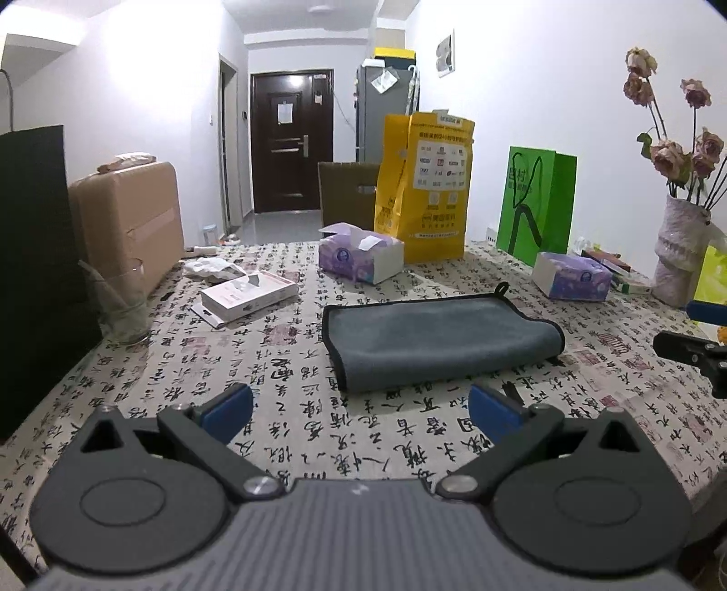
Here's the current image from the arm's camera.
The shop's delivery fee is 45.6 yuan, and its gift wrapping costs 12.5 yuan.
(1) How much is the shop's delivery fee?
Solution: The delivery fee is 45.6 yuan.
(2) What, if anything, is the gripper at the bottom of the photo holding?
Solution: Nothing
(3) The purple tissue box at pixel (x=361, y=257) is how far from the camera?
Solution: 573mm.
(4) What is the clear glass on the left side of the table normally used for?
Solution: It is normally used for holding drinks.
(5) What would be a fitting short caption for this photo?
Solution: Robot gripper facing a cluttered, patterned tabletop
(6) Can you tell how far the white box at pixel (x=248, y=296) is from the camera?
Solution: 491mm.
